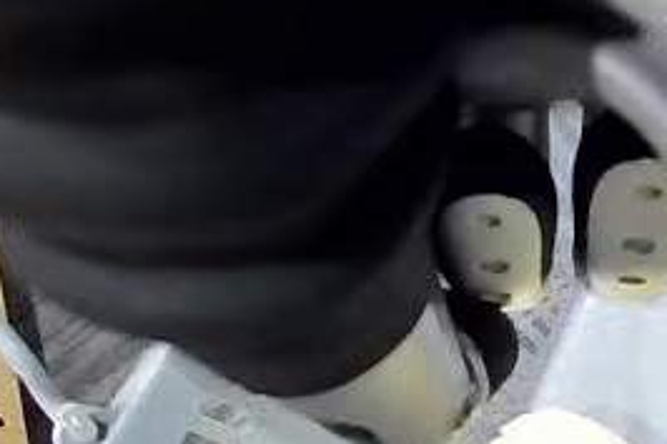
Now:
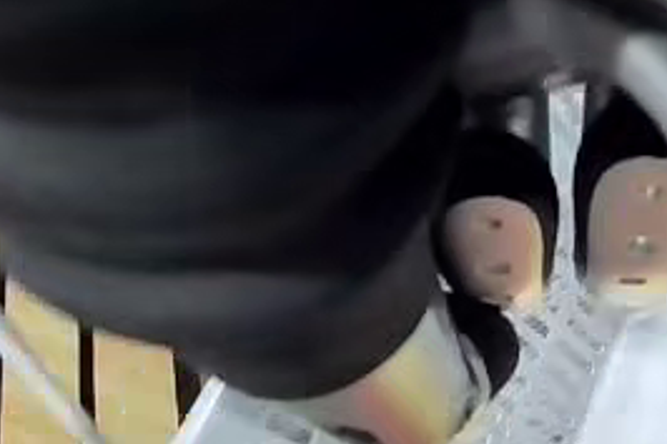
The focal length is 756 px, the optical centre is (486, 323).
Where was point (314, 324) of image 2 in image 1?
on the gripper
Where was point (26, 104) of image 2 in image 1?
on the gripper
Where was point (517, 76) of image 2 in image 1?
on the gripper
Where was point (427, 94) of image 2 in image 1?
on the gripper
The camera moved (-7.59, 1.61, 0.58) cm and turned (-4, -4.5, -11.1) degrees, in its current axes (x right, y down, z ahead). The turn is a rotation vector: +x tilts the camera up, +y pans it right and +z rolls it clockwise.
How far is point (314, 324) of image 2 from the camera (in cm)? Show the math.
In image 1: it moves with the camera, so can't triangulate
Depth by eye ≈ 7.1 cm
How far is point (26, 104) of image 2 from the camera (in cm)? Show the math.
In image 1: it moves with the camera, so can't triangulate
Depth by eye ≈ 5.0 cm
